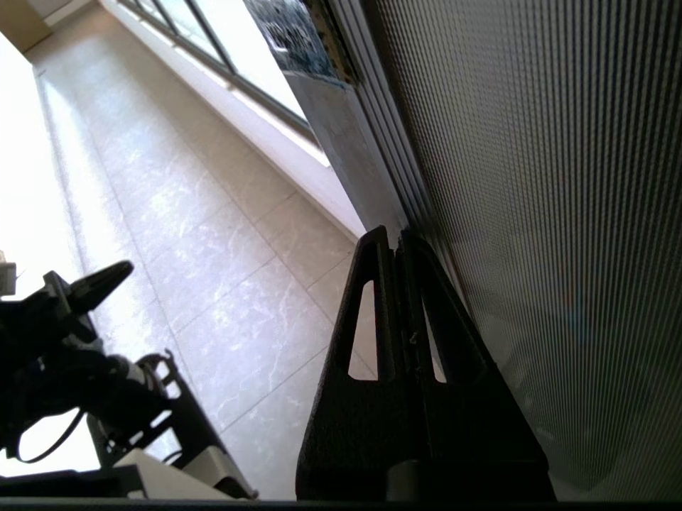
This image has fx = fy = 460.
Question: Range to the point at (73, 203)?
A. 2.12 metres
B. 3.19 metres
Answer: B

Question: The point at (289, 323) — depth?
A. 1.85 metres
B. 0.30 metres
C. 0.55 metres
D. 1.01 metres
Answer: A

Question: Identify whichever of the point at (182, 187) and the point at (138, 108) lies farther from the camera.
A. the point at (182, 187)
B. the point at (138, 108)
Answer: B

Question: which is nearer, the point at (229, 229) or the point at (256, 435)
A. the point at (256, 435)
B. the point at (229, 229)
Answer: A

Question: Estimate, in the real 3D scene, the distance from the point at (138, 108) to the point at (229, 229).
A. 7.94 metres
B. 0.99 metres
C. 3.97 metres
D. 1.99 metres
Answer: D

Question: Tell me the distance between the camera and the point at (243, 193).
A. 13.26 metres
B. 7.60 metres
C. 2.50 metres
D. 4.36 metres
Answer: C

